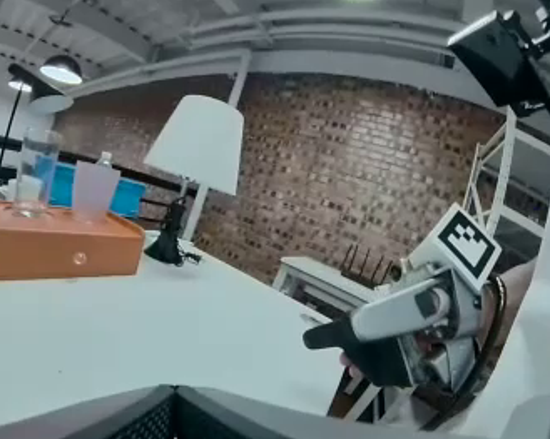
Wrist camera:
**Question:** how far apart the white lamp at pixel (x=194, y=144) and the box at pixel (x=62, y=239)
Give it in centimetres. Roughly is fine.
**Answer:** 30

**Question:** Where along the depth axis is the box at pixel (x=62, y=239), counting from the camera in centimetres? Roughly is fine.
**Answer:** 24

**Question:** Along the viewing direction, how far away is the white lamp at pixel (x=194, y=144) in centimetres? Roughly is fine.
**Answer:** 47

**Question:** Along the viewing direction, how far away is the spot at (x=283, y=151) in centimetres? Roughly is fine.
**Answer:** 246

